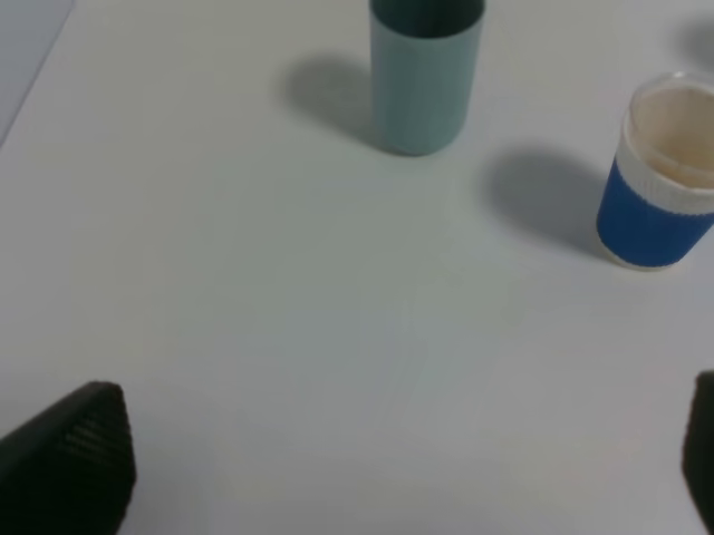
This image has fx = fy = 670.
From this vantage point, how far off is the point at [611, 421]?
around 34.4 cm
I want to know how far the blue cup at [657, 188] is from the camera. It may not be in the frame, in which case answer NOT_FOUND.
around 33.2 cm
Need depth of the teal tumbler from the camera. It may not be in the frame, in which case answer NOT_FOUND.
around 38.4 cm
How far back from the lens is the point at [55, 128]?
around 46.2 cm
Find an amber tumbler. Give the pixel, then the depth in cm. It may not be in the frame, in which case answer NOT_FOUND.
NOT_FOUND
